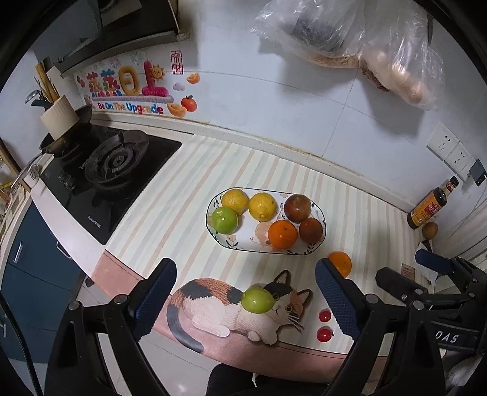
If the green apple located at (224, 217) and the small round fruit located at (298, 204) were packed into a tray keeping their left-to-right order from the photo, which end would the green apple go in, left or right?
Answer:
left
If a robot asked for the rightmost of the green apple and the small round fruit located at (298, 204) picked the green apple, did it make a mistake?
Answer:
yes
